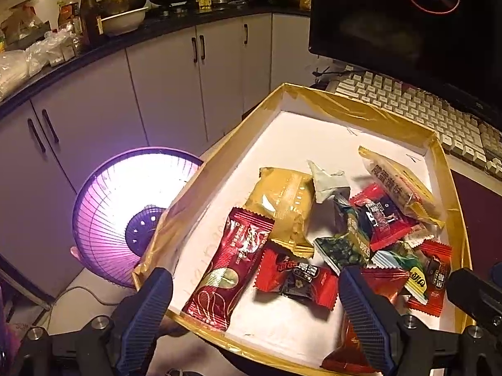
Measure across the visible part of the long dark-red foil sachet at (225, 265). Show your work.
Real size ≈ 2.9 cm
Endpoints: (211, 259), (251, 278)
Apparent size = √((251 - 211)² + (278 - 259)²) = 44 px
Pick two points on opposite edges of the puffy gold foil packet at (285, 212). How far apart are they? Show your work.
Real size ≈ 4.4 cm
Endpoints: (251, 212), (310, 213)
Apparent size = √((310 - 251)² + (213 - 212)²) = 59 px
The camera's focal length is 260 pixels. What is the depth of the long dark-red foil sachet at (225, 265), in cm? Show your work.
Distance from the camera = focal length · real size / apparent size = 260 · 2.9 / 44 = 17.1 cm
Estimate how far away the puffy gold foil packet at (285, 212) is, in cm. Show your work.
Distance from the camera = focal length · real size / apparent size = 260 · 4.4 / 59 = 19.4 cm
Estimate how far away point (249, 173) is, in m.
0.252
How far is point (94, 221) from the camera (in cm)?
50.5
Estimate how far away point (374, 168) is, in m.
0.221
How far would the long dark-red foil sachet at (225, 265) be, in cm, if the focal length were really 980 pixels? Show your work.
Distance from the camera = focal length · real size / apparent size = 980 · 2.9 / 44 = 64.6 cm
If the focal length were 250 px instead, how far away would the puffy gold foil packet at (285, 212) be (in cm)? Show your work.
Distance from the camera = focal length · real size / apparent size = 250 · 4.4 / 59 = 18.6 cm
